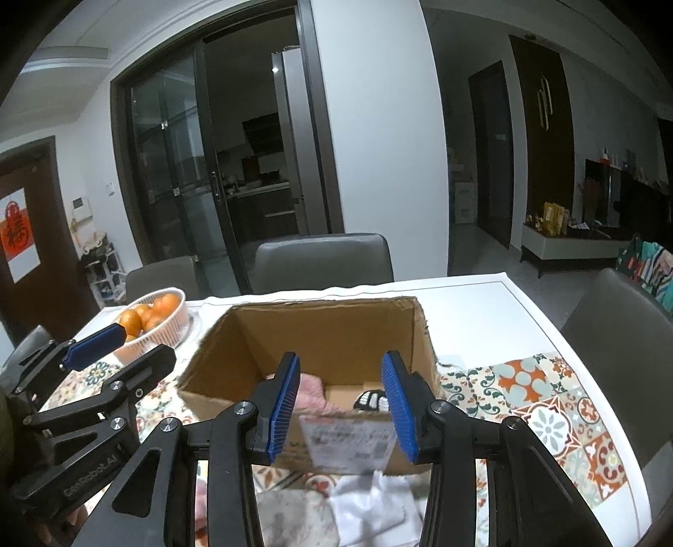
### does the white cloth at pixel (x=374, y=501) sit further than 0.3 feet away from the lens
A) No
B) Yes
B

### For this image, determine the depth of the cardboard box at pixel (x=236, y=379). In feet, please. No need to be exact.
1 foot

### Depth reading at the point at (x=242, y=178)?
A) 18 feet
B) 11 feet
B

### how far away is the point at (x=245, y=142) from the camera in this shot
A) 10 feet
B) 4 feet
A

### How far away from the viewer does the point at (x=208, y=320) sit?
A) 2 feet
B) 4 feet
A

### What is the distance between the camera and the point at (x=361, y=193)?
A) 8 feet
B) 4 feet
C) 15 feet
B

